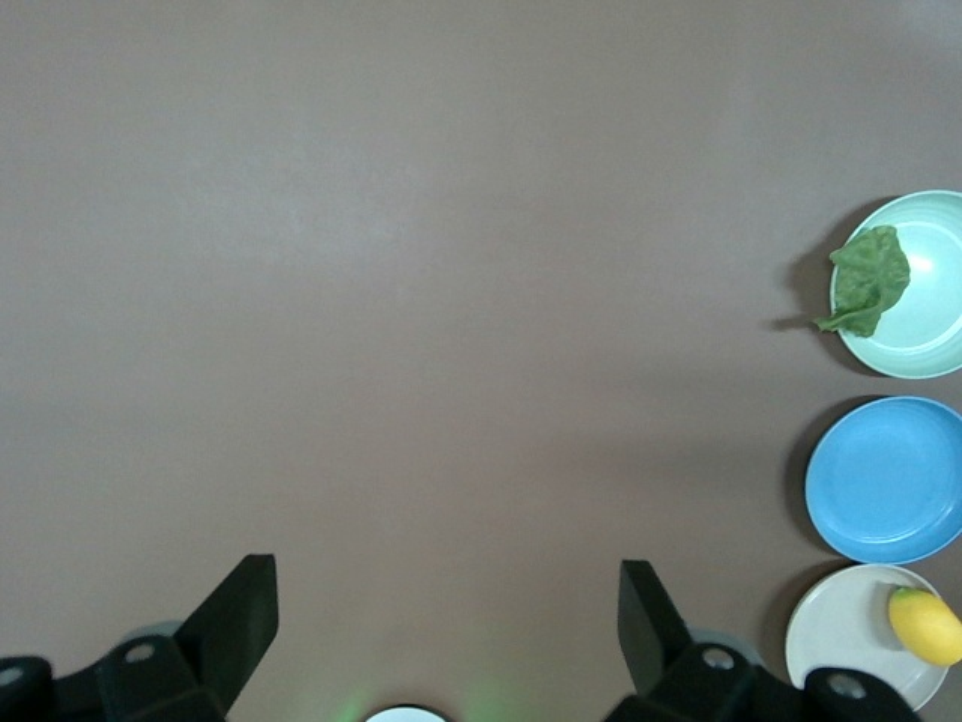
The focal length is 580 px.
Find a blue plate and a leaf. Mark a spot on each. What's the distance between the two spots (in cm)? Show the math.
Blue plate: at (883, 482), depth ~ 66.3 cm
Leaf: at (874, 279), depth ~ 60.7 cm
Offset across the image ~ 23.0 cm
Depth offset = 66.3 - 60.7 = 5.6 cm
Distance = sqrt(offset across the image**2 + depth offset**2) = sqrt(23.0**2 + 5.6**2) = 23.7 cm
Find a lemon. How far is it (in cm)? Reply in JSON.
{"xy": [923, 620], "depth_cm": 64.8}
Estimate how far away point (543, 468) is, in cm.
67.0
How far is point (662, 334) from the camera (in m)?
0.644
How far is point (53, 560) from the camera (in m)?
0.695
